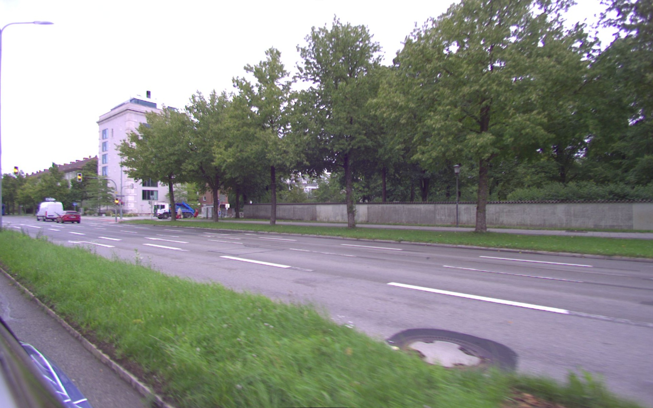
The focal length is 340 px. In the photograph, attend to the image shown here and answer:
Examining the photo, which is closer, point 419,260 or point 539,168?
point 419,260

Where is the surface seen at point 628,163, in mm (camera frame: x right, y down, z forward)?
(33518, -4153, 37004)

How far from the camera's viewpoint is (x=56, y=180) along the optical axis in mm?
68517

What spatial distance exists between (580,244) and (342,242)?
9.60m

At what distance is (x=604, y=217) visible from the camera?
22.5m

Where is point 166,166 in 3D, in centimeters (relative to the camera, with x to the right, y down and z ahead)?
(-1367, -315, 2994)

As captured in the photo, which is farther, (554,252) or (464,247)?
(464,247)

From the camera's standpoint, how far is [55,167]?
68341 millimetres

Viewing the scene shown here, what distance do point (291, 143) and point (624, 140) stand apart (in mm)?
31991

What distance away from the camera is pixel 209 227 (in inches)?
1118

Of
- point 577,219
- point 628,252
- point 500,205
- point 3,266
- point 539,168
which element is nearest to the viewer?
point 3,266

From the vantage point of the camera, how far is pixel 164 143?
3486cm

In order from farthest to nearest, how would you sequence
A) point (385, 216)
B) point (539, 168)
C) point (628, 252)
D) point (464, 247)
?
point (539, 168), point (385, 216), point (464, 247), point (628, 252)

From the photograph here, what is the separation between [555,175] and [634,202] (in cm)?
2081

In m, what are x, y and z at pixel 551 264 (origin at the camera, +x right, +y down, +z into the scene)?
(6.59, 1.70, 9.73)

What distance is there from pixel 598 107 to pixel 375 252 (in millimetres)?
10217

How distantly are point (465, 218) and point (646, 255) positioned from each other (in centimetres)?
1730

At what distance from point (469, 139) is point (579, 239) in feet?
20.4

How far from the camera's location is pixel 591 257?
37.9ft

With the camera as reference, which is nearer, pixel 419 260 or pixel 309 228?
pixel 419 260

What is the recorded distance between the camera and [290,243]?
15.4m

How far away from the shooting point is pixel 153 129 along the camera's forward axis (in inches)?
1396

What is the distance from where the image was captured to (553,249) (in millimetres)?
12597
